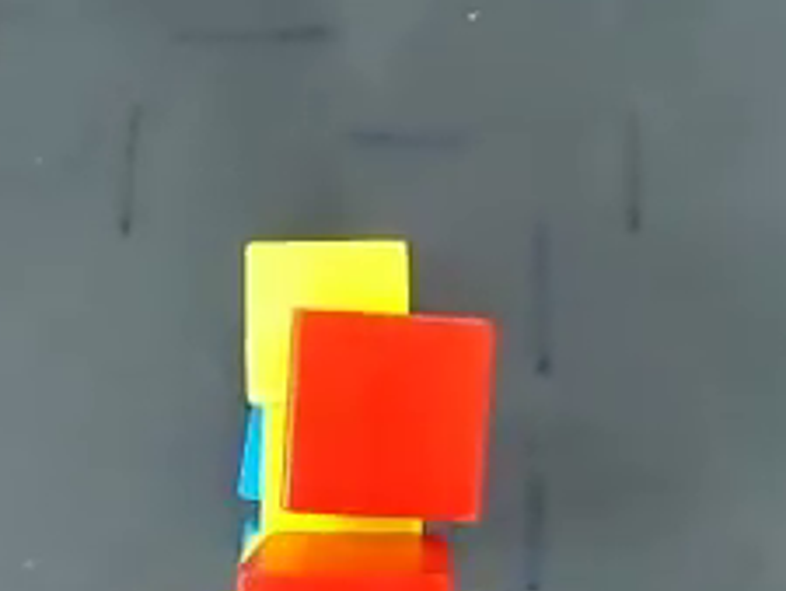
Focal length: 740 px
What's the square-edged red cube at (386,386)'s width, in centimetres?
about 2.9 cm
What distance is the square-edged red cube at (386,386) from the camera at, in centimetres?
about 10.6 cm
